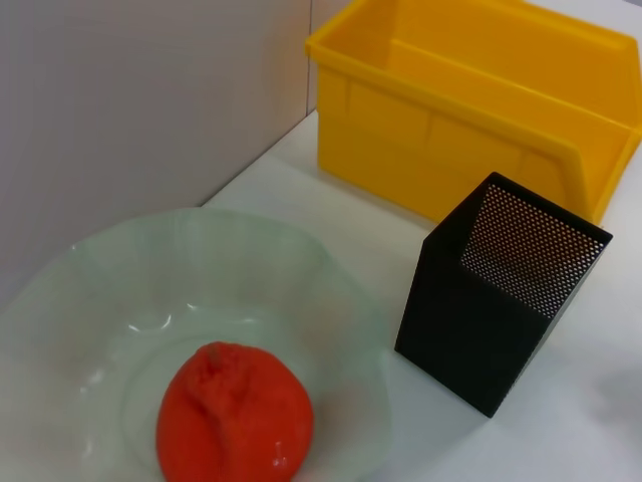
- 3D distance between the pen holder at pixel x=502, y=291 and the trash can at pixel x=471, y=90: 10.2 inches
- range to the orange at pixel x=236, y=423: 11.7 inches
- the trash can at pixel x=471, y=90 range from camera: 19.8 inches
- nearest to cam (the pen holder at pixel x=502, y=291|the plate at pixel x=101, y=291): the pen holder
- camera range to the spot at pixel x=165, y=271: 15.6 inches
- the spot at pixel x=143, y=427–the plate at pixel x=101, y=291 distance: 3.4 inches
- the spot at pixel x=628, y=368 or the spot at pixel x=148, y=463 in front: the spot at pixel x=148, y=463
